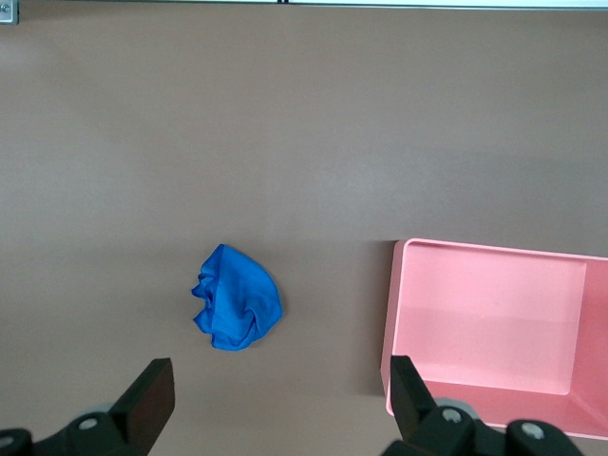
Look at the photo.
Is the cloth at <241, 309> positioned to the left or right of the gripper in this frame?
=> left
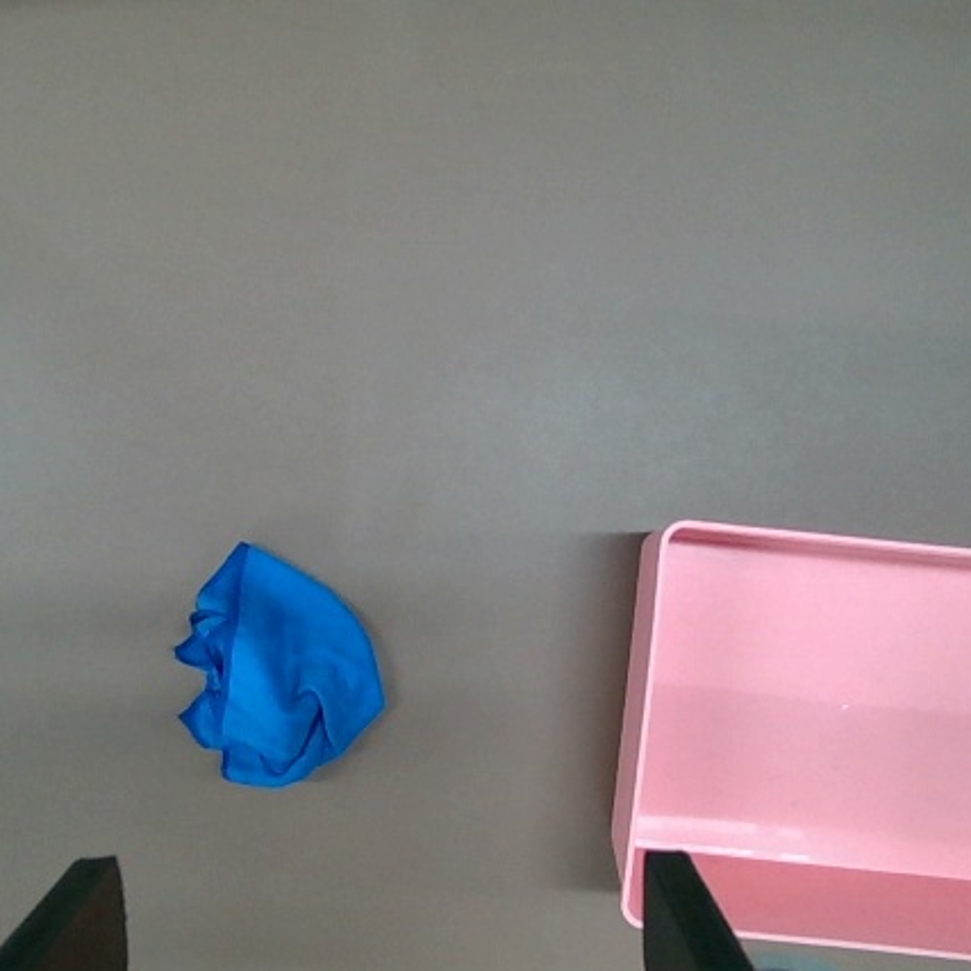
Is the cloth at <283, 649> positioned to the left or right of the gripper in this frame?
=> left
